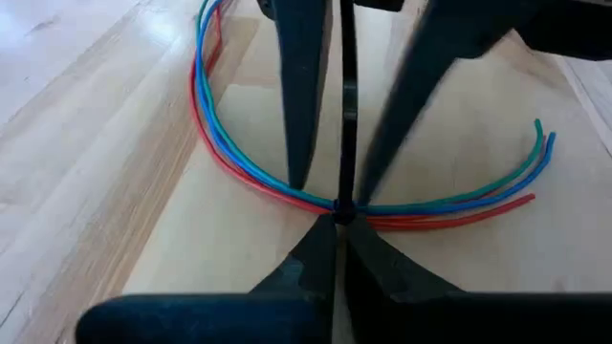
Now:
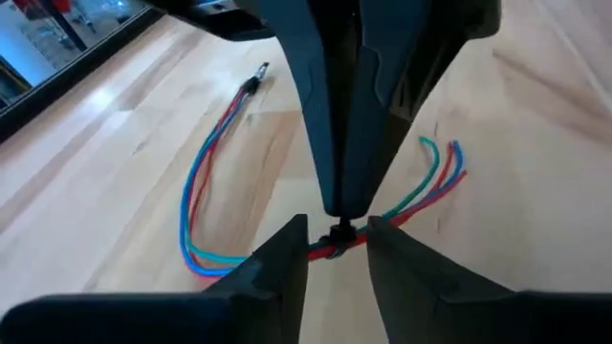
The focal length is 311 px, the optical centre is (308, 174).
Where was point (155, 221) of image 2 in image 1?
[62, 112]
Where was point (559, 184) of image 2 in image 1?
[518, 120]
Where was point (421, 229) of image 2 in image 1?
hidden
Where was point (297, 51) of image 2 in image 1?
moved
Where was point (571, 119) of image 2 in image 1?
[529, 68]
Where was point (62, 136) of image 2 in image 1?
out of view
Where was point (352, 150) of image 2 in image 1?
moved
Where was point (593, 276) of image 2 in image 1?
[543, 198]
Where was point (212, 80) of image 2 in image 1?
out of view
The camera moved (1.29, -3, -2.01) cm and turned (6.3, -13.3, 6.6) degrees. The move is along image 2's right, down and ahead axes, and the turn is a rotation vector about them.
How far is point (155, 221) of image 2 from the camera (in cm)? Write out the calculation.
Same point in image 1: (62, 112)
Lens distortion: small
With the camera's turn undone = (62, 112) rotated by (-6.3, 13.3, -6.6) degrees = (162, 174)
Parallax in y = 174 − 221 = -47 px
Pixels from centre = 174 − 174 = 0 px
Depth = (focal length × move down − pixels from centre × move ahead) ÷ parallax = (311 × (-3) − 0 × (-2.01)) ÷ (-47) = (-933 − 0) ÷ (-47) = -933 ÷ (-47) = 19.9 cm
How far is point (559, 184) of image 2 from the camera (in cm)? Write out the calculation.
Same point in image 1: (518, 120)
Lens distortion: small
With the camera's turn undone = (518, 120) rotated by (-6.3, 13.3, -6.6) degrees = (631, 114)
Parallax in x = 631 − 559 = 72 px
Pixels from centre = 631 − 308 = 323 px
Depth = (focal length × move right − pixels from centre × move ahead) ÷ parallax = (311 × 1.29 − 323 × (-2.01)) ÷ 72 = (401.19 − (-649.23)) ÷ 72 = 1050.42 ÷ 72 = 14.6 cm
